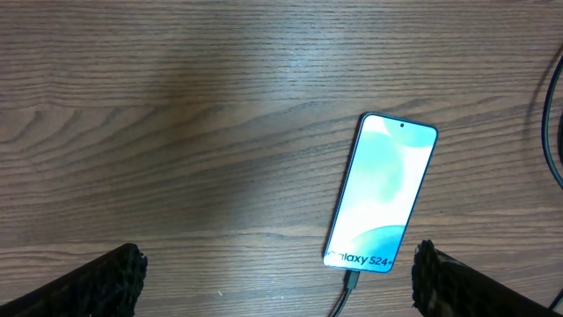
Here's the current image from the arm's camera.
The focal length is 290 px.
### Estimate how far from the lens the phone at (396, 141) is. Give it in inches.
Its depth is about 10.3 in.

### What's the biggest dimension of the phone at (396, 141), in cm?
It's about 15.8 cm long.

